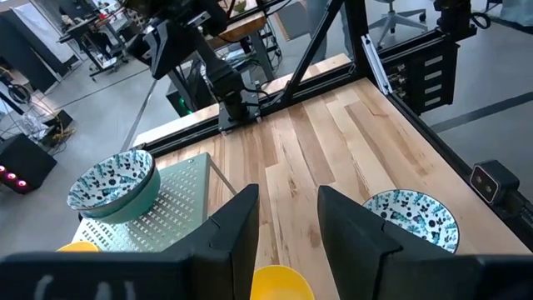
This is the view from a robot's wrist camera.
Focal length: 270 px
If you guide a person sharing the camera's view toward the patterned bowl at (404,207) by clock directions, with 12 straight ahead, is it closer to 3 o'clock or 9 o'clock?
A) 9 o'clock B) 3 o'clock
B

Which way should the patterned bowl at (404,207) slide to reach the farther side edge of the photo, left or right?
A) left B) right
A

